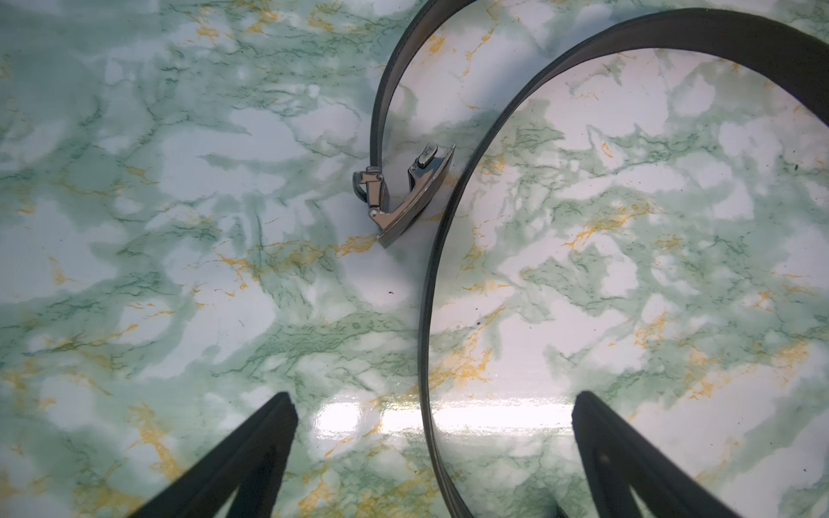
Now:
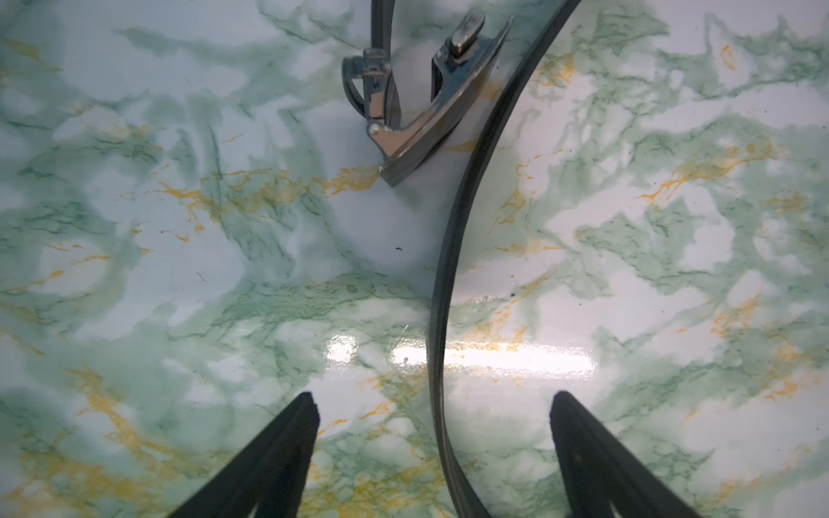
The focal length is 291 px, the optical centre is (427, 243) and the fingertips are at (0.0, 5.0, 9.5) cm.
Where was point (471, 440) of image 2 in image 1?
[455, 451]
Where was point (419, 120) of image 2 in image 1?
[402, 205]
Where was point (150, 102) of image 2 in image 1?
[216, 200]
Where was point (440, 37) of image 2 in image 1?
[413, 150]
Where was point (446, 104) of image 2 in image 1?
[419, 194]
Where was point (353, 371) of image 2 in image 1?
[357, 394]
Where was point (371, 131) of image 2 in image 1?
[371, 214]
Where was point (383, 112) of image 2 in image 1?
[378, 202]
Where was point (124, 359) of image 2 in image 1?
[175, 395]
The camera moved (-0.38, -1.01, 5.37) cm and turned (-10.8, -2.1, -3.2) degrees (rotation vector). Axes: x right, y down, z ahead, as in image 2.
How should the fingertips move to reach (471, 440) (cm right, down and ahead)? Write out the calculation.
Match in image 1: (455, 451)
Lens distortion: small
Without the rotation = (455, 451) rotated by (10.8, 2.1, 3.2) degrees = (453, 379)
Shift in y = 379 - 440 = -61 px
Pixels from centre = 379 - 243 = 136 px
Depth = (focal length · move down - pixels from centre · move ahead) / shift = (291 · (-1.01) - 136 · 5.37) / (-61) = (-293.91 - 730.32) / (-61) = -1024.23 / (-61) = 16.8 cm
Right of the camera ≈ 2.5 cm
Down from the camera ≈ 10.7 cm
From the fingertips = (right, down, depth) - fingertips = (2.5, 10.7, 16.8) - (0.0, 5.0, 9.5) = (2.5, 5.7, 7.3) cm
Is that point where the fingertips would close? no
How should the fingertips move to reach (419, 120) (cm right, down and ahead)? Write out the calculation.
Match in image 1: (402, 205)
Lens distortion: small, but non-square pixels can throw off triangulation
Depth ≈ 9.7 cm
Right of the camera ≈ -0.3 cm
Down from the camera ≈ -3.9 cm
From the fingertips = (right, down, depth) - fingertips = (-0.3, -3.9, 9.7) - (0.0, 5.0, 9.5) = (-0.3, -8.9, 0.2) cm
Is that point where the fingertips would close? no
